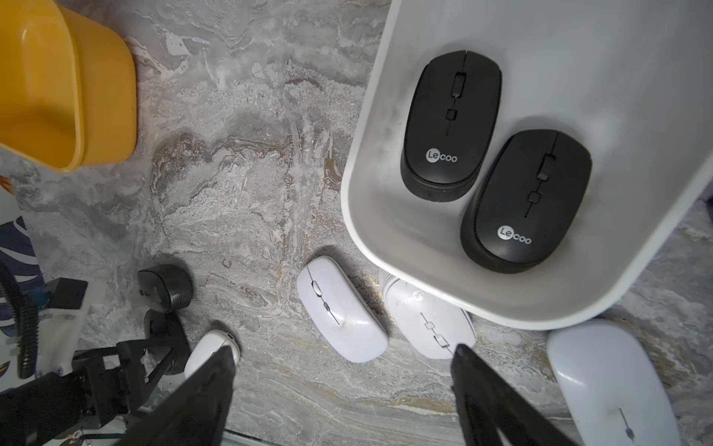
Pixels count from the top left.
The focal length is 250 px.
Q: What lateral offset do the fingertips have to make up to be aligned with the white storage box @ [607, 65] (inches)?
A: right: 6.8
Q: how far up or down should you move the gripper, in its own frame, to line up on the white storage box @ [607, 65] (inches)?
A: up: 3.9
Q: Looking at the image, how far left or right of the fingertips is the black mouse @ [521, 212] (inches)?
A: right: 4.7
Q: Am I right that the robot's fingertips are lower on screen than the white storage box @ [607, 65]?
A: yes
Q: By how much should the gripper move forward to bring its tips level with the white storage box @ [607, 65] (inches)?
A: 5.0
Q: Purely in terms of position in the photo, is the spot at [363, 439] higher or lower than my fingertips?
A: lower
